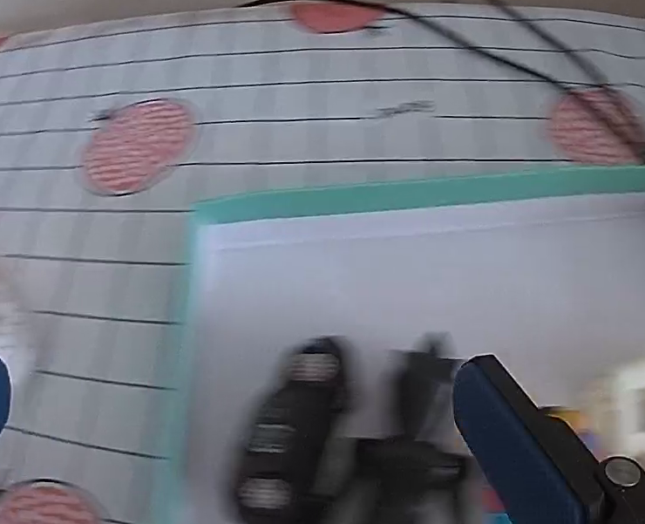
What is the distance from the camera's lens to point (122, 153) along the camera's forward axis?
0.941 ft

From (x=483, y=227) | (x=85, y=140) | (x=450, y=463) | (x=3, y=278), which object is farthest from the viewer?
(x=85, y=140)

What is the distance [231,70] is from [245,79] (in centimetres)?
1.4

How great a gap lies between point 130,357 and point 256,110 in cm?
15.6

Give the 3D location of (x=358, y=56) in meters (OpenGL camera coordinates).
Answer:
(0.025, 0.126, -0.318)

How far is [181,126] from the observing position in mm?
295

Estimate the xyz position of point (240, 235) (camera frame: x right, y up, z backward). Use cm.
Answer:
(-3.9, 1.2, -25.2)

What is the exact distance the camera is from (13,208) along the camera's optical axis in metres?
0.270

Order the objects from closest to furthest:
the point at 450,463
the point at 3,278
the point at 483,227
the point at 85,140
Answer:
the point at 450,463 → the point at 3,278 → the point at 483,227 → the point at 85,140

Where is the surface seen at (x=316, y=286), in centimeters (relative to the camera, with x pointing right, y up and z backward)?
(-0.2, -1.1, -24.2)

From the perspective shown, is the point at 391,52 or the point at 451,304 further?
the point at 391,52

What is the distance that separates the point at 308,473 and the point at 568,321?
0.434 ft

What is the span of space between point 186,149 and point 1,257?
120mm

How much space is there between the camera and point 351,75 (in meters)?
0.309

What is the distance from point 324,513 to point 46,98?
305 mm

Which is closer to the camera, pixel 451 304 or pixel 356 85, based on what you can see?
pixel 451 304

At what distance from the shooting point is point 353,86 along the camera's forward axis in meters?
0.304

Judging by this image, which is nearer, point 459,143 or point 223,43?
point 459,143

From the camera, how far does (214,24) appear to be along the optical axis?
13.48 inches

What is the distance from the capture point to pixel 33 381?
0.720ft

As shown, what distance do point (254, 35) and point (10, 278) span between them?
219 millimetres

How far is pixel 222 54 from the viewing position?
325mm

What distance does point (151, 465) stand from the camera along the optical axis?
7.98 inches
